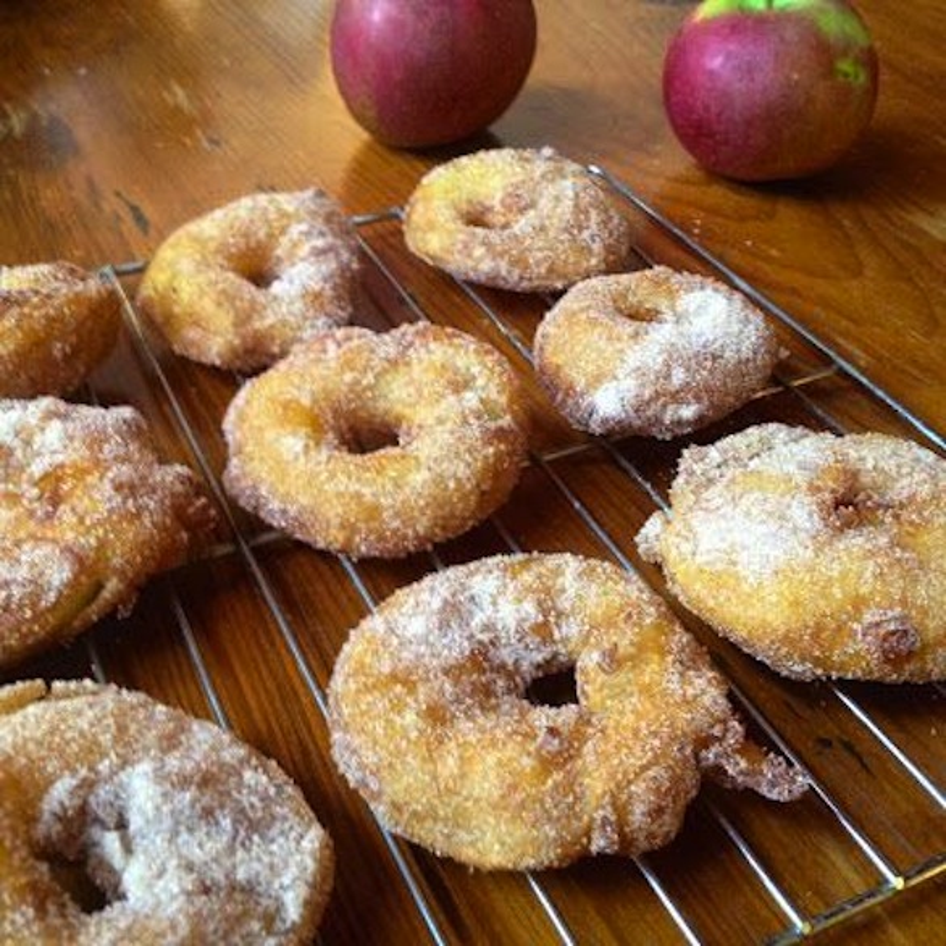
Which is bigger, the fried apple ring seen at (515, 748) or the hole in fritter seen at (498, 210)? The fried apple ring.
Tell me: the hole in fritter seen at (498, 210) or the fried apple ring seen at (515, 748), which is nearer the camera? The fried apple ring.
Tell me how far it is between the hole in fritter seen at (498, 210) and the fried apple ring seen at (515, 748). (in centimeters) A rough figure will do. Spell it out. Twenty centimetres.
